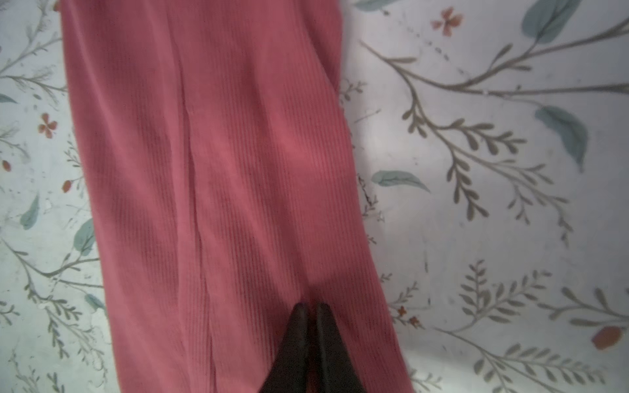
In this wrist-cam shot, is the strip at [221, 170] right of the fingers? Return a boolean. false
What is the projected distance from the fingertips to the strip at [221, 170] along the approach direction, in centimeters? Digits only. 2.9
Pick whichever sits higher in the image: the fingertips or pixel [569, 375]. the fingertips
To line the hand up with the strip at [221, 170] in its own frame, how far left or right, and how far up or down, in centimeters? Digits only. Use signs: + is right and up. -3.9, 5.2
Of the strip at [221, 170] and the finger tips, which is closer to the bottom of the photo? the finger tips
